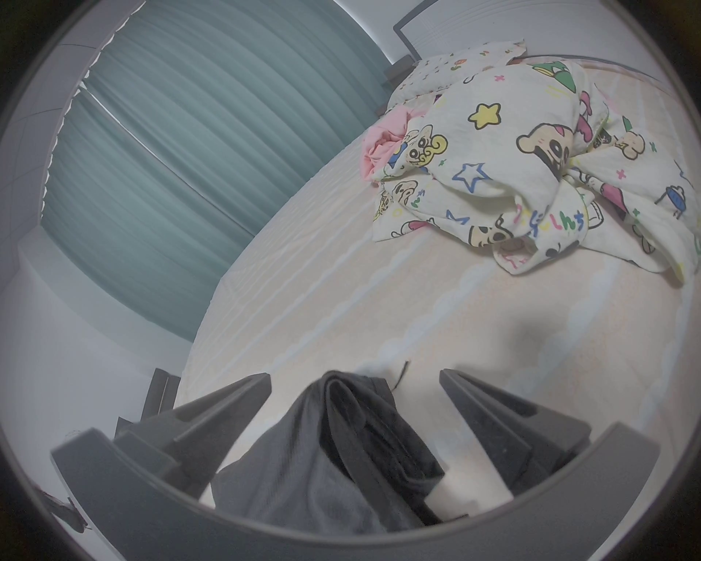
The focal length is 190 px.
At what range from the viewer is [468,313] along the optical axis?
12.0 cm

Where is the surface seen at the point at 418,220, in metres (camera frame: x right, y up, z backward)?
(0.073, 0.064, -0.188)

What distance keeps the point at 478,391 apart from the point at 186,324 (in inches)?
97.96

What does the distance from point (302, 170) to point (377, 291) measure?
1379 millimetres

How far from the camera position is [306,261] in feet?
1.119

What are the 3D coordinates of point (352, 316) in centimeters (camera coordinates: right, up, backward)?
(0.2, -3.6, -19.3)

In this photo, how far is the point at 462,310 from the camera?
124 mm

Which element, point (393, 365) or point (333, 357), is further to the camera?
point (333, 357)

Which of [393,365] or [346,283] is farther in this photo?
[346,283]

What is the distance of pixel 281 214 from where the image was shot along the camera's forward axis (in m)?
0.880

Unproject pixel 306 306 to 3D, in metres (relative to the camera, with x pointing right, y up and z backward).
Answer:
(-0.061, -0.035, -0.259)

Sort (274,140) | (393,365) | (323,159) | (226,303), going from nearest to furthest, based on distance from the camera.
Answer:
(393,365)
(226,303)
(274,140)
(323,159)

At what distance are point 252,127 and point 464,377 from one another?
155.8cm

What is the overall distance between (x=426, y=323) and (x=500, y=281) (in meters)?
0.064

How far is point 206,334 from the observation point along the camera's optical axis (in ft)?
2.037

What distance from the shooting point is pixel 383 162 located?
0.922 feet

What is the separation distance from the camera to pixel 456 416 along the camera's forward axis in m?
0.090

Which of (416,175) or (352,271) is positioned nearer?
(416,175)

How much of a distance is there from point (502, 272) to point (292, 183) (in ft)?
4.786

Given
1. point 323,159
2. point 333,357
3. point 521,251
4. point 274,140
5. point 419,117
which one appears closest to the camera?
point 521,251

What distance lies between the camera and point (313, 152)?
3.872ft

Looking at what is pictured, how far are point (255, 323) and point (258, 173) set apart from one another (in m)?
1.260

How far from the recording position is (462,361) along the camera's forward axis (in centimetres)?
10.7
